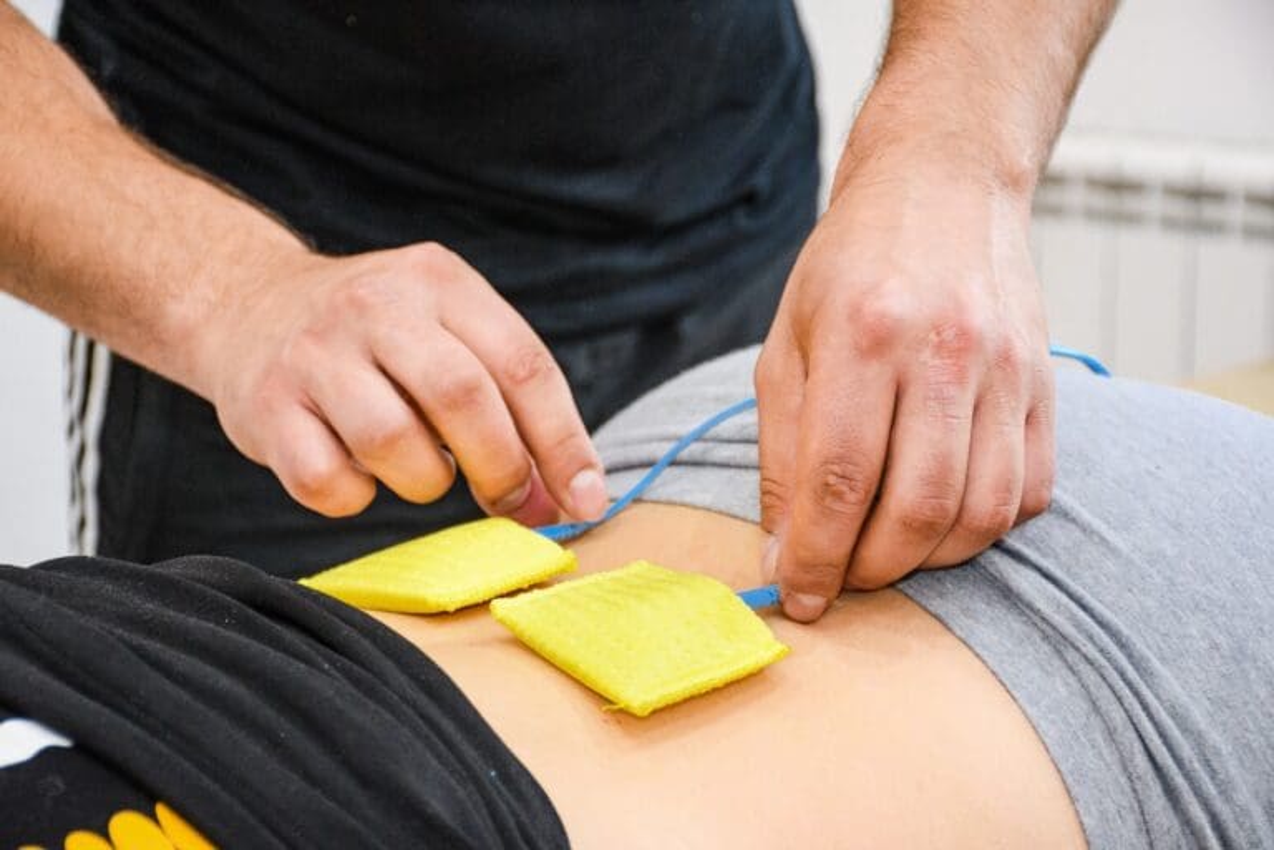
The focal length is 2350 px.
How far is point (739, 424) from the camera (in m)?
0.84
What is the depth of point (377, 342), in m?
0.77
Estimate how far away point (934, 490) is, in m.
0.74
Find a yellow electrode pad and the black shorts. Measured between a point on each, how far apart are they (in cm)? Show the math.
Yellow electrode pad: pixel (644, 635), depth: about 71.8 cm
Black shorts: pixel (246, 505), depth: about 106.7 cm
Gap in the image plane: about 18.2 cm
Depth gap = 106.7 - 71.8 = 34.9 cm
Straight-line distance = sqrt(gap in the image plane^2 + depth gap^2) = sqrt(18.2^2 + 34.9^2) = 39.4 cm
